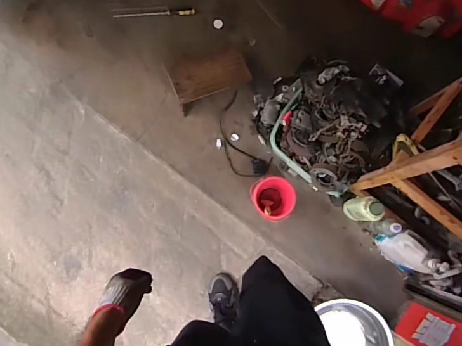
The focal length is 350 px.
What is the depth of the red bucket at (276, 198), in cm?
133.6
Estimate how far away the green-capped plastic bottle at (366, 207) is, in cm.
128.6
